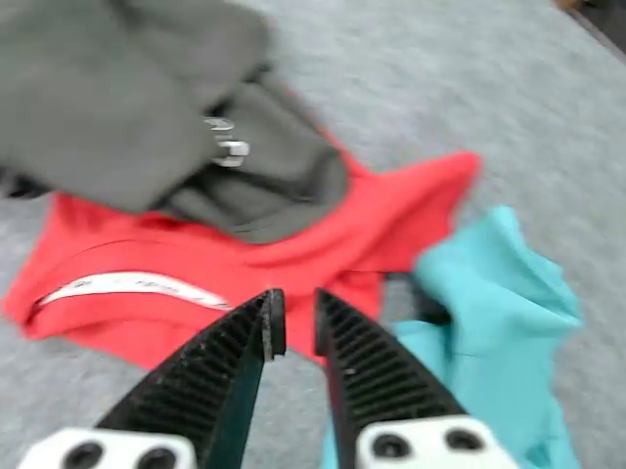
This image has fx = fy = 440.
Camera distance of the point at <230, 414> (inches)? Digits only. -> 3.5
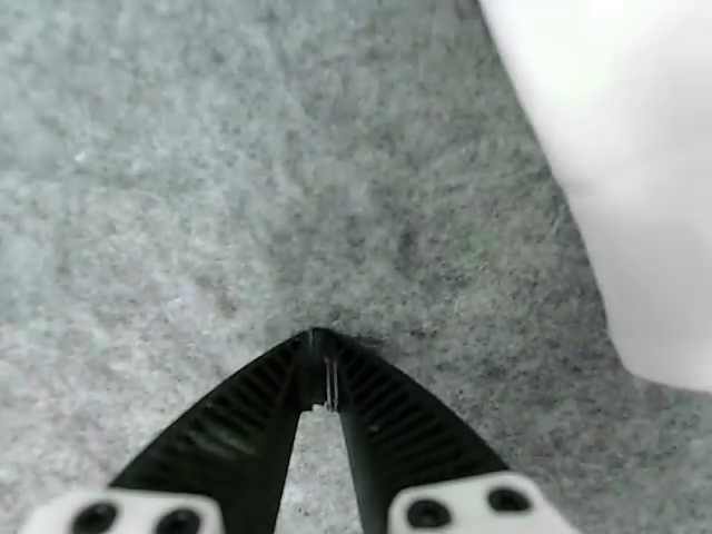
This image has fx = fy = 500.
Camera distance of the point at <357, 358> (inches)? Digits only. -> 4.5
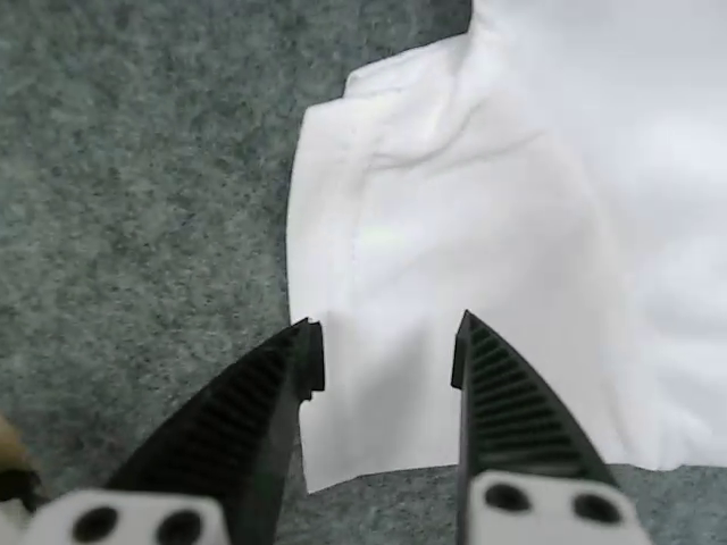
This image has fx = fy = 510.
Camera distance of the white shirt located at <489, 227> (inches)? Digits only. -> 5.4
